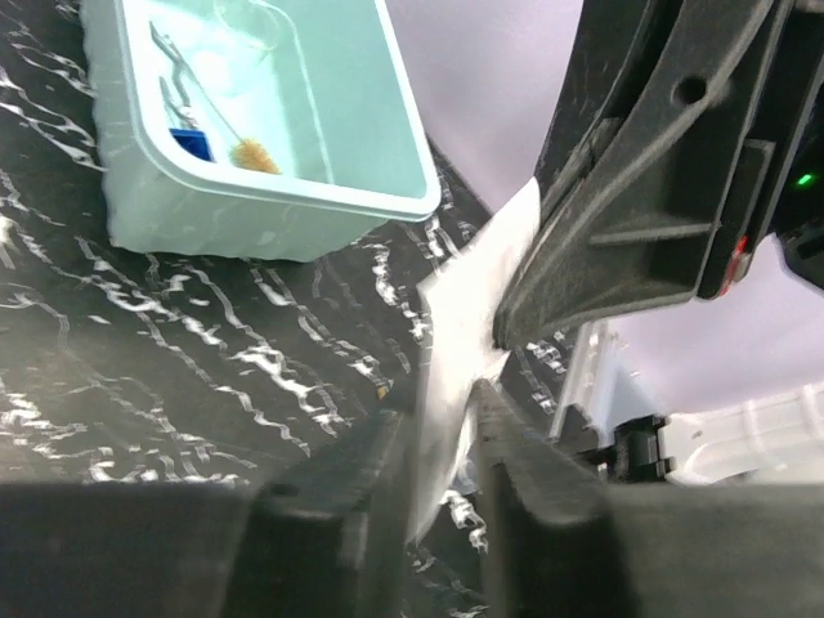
If something is placed just right of the packet located at (469, 323) in the picture, is it on the side of the packet located at (469, 323) that faces the brown brush located at (254, 155)?
[A] no
[B] yes
[A] no
Would the packet located at (469, 323) need a longer hook than the brown brush located at (254, 155) to pull it in to the camera?
[A] yes
[B] no
[B] no
Moving at the same steady speed straight from the camera, which could the gripper reach last, the packet located at (469, 323) or the brown brush located at (254, 155)?
[A] the brown brush
[B] the packet
[A] the brown brush
If I put my fingers on the left side of the packet located at (469, 323), from the camera's view, are they between the packet located at (469, 323) and the brown brush located at (254, 155)?
[A] yes
[B] no
[A] yes
